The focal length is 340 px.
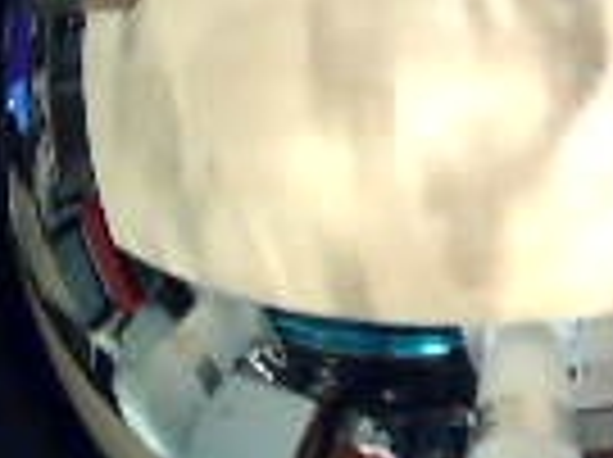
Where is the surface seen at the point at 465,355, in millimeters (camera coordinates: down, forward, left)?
(171, 440, -173)

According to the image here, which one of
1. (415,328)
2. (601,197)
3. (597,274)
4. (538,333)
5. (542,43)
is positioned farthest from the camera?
(415,328)

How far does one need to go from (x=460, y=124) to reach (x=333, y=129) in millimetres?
122

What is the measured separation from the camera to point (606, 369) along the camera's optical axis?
38.62 inches

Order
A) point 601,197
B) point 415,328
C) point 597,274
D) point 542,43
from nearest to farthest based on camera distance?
point 542,43 → point 601,197 → point 597,274 → point 415,328

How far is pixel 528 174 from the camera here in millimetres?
246

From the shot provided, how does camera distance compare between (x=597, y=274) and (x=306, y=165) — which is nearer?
(x=597, y=274)

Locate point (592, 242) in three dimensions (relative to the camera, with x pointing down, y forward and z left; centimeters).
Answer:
(2.8, 24.0, -23.1)

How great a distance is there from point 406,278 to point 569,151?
0.21m

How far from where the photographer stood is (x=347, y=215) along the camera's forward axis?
371mm

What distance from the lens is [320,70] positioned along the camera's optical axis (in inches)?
12.74

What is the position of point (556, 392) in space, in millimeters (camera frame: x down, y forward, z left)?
(170, 274, -189)

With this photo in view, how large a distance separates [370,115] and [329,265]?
17.4 cm

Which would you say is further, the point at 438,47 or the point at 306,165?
the point at 306,165

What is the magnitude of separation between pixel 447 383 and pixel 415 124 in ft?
1.23

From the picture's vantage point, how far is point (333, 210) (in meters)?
0.38

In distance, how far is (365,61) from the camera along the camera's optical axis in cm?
29.2

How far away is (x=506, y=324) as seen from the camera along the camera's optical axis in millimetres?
356

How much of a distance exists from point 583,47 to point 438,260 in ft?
0.79

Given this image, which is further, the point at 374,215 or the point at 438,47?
the point at 374,215

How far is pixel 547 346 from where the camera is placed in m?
0.31

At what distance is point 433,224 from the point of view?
31.9cm

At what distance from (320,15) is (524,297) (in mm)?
323
